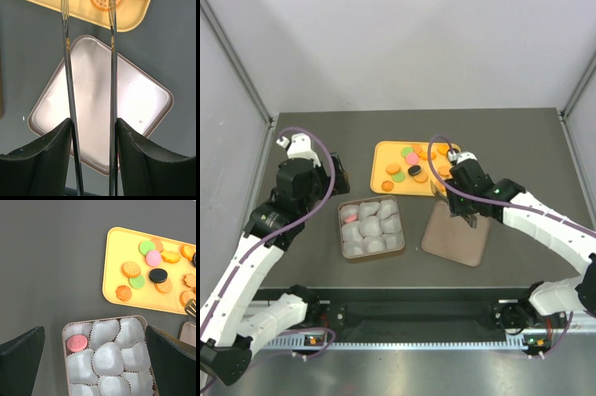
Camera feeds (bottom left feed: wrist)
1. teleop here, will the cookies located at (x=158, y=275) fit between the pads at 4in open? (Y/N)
Y
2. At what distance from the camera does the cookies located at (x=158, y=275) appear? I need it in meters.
0.452m
